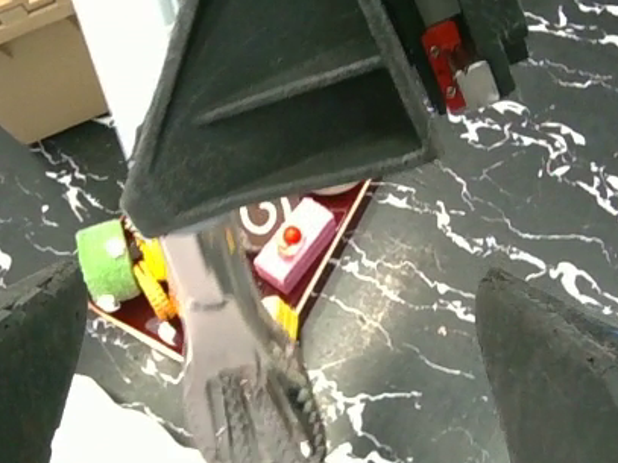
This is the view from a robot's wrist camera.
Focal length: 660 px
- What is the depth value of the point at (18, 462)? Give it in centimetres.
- 11.5 centimetres
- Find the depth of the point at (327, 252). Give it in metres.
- 0.499 metres
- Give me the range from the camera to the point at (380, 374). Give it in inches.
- 18.9 inches
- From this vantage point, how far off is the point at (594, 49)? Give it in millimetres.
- 563 millimetres
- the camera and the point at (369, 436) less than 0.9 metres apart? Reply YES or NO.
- YES
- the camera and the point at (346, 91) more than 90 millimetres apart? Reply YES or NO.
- YES
